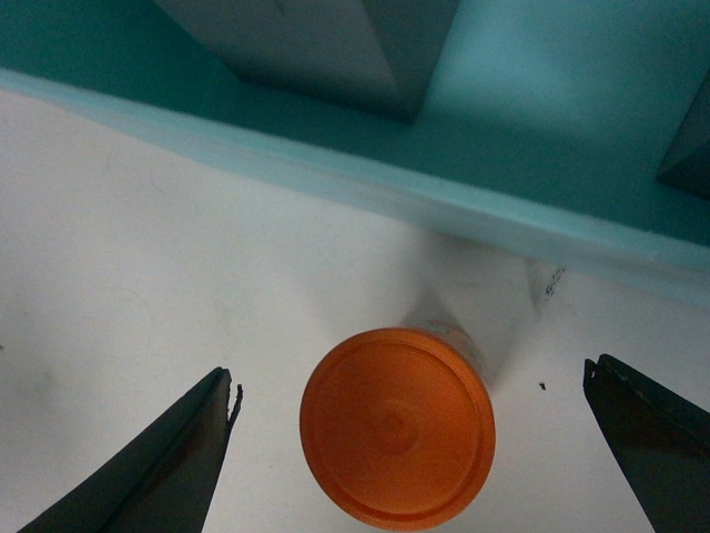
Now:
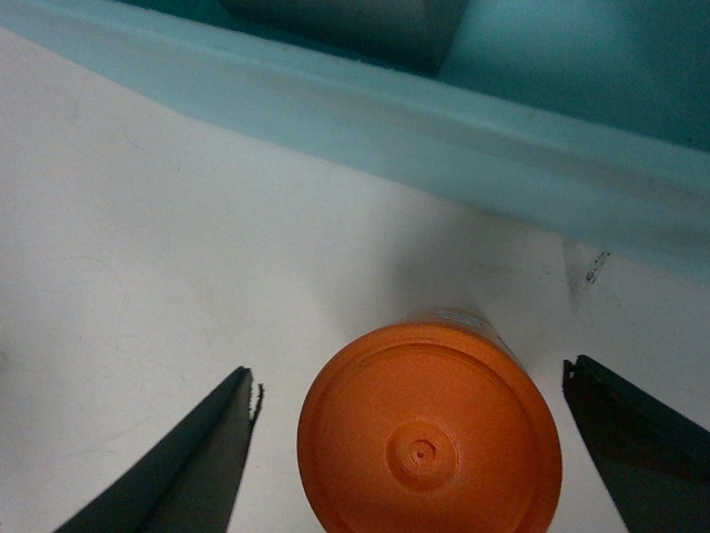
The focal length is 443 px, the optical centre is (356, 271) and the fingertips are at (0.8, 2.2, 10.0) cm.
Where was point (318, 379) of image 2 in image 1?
[314, 371]
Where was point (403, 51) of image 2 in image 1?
[382, 107]
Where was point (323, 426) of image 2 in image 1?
[318, 406]
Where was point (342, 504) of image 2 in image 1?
[332, 464]
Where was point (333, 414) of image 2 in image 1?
[326, 397]
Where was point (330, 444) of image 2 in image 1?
[323, 420]
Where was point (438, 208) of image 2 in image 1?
[418, 236]
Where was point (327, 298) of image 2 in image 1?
[325, 312]
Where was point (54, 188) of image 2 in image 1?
[92, 229]
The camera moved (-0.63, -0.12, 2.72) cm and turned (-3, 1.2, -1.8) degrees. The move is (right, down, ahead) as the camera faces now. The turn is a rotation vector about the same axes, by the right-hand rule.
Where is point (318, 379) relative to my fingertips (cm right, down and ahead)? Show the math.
Match in image 1: (314, 371)
Lens distortion: small
Corrected for the turn = (314, 371) rotated by (3, -1.2, 1.8) degrees = (302, 346)
Shift in y = 346 - 379 = -33 px
Pixels from centre = 346 - 271 = 75 px
Depth = (focal length · move down - pixels from centre · move ahead) / shift = (443 · (-0.12) - 75 · 2.72) / (-33) = (-53.16 - 204) / (-33) = -257.16 / (-33) = 7.8 cm
Right of the camera = (x - centre x) · depth / focal length = (318 - 356) · 7.8 / 443 = -0.7 cm
Down from the camera = (y - centre y) · depth / focal length = (379 - 271) · 7.8 / 443 = 1.9 cm
From the fingertips = (right, down, depth) - fingertips = (-0.7, 1.9, 7.8) - (0.8, 2.2, 10.0) = (-1.5, -0.3, -2.2) cm
Between the fingers? maybe
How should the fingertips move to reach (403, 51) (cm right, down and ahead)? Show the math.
Match in image 1: (382, 107)
Lens distortion: small
Corrected for the turn = (382, 107) rotated by (3, -1.2, 1.8) degrees = (379, 81)
Shift in y = 81 - 51 = 30 px
Pixels from centre = 81 - 271 = -190 px
Depth = (focal length · move down - pixels from centre · move ahead) / shift = (443 · (-0.12) - (-190) · 2.72) / 30 = (-53.16 - (-516.8)) / 30 = 463.64 / 30 = 15.5 cm
Right of the camera = (x - centre x) · depth / focal length = (403 - 356) · 15.5 / 443 = 1.6 cm
Down from the camera = (y - centre y) · depth / focal length = (51 - 271) · 15.5 / 443 = -7.7 cm
From the fingertips = (right, down, depth) - fingertips = (1.6, -7.7, 15.5) - (0.8, 2.2, 10.0) = (0.8, -9.9, 5.5) cm
Between the fingers? no
